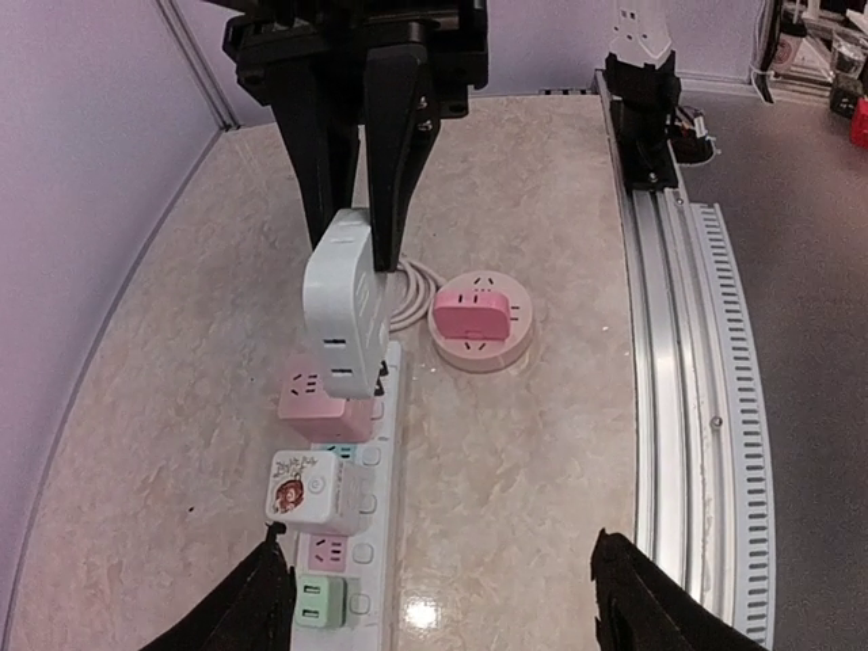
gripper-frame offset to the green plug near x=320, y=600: Left: 8.1 centimetres, down: 21.5 centimetres, forward: 11.7 centimetres.
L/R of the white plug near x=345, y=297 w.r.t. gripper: Left.
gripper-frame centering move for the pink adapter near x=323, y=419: Left: 8.7 centimetres, down: 13.7 centimetres.
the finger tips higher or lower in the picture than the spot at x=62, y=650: Higher.
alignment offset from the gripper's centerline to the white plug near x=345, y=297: Left: 2.8 centimetres, up: 3.2 centimetres.
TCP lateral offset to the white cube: Left: 8.7 centimetres.
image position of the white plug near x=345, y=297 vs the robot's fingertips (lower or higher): Higher.
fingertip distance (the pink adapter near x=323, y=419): 28.3 centimetres.
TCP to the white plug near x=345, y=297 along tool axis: 6.9 centimetres.
